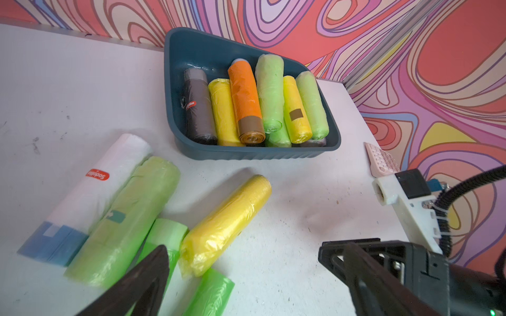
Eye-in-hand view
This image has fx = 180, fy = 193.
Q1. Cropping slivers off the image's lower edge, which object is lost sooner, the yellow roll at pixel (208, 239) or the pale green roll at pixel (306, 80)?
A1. the yellow roll

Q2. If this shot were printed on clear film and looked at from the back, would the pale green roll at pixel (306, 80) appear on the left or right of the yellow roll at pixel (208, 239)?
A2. left

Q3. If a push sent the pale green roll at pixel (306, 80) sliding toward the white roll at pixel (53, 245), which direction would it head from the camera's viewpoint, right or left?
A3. left

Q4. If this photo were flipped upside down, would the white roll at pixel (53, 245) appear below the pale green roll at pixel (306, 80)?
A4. no

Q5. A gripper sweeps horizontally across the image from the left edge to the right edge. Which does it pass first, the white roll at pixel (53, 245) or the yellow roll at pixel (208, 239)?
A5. the white roll

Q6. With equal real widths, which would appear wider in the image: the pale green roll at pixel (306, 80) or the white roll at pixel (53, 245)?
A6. the white roll

